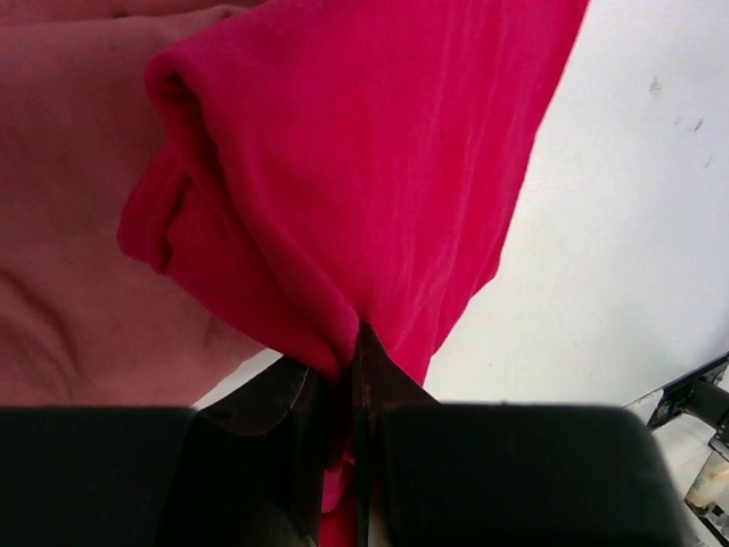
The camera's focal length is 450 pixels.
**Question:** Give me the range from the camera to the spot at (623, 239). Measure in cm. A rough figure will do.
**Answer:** 44 centimetres

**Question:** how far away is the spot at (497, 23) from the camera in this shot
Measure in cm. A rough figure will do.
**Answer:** 22 centimetres

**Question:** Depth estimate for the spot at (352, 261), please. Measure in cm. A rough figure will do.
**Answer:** 14 centimetres

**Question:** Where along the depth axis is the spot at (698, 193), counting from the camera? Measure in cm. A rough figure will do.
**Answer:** 47 centimetres

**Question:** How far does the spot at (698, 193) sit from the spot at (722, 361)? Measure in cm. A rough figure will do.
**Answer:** 45 centimetres

